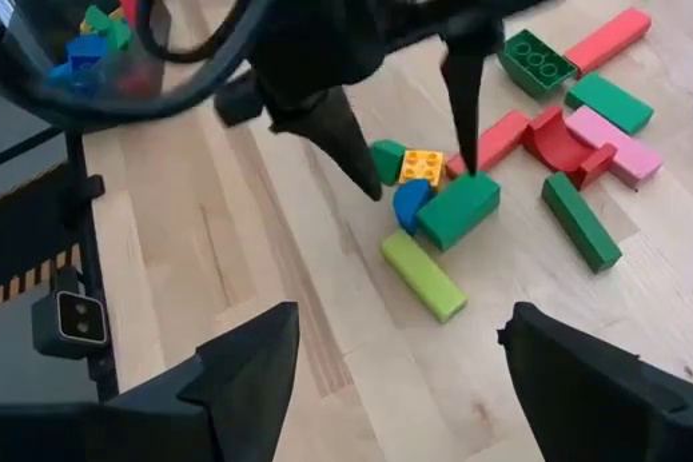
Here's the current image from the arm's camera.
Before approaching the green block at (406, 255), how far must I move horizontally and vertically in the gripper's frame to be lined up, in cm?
2.0 cm to the right; 6.9 cm down.

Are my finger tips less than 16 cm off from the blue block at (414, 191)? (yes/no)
No.

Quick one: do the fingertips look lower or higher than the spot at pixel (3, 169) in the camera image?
Lower.

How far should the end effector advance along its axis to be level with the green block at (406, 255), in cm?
About 21.1 cm.

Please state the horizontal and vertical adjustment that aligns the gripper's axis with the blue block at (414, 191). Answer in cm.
2.7 cm to the right; 2.5 cm down.

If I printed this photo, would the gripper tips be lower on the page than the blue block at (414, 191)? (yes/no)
Yes.

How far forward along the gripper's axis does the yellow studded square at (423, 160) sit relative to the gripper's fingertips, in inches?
About 10.2 in.

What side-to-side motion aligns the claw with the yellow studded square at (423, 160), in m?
0.036 m to the right.

